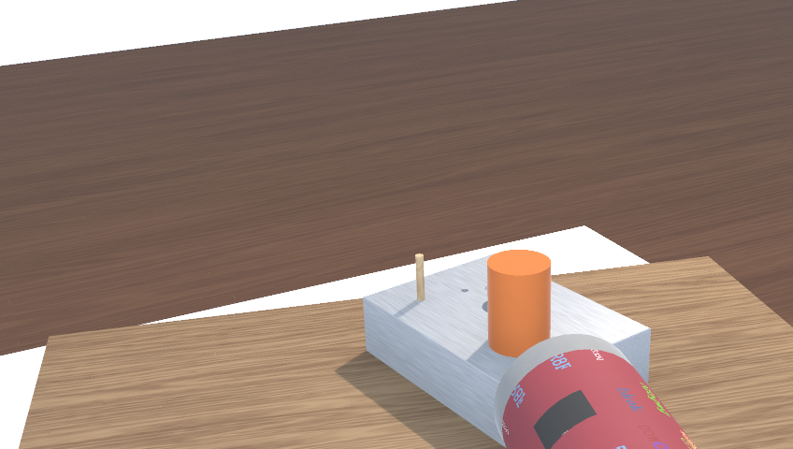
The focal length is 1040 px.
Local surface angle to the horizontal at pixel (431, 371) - 90 degrees
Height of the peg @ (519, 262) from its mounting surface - 4.5cm
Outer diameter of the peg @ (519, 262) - 3.2cm
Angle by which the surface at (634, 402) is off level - 14 degrees
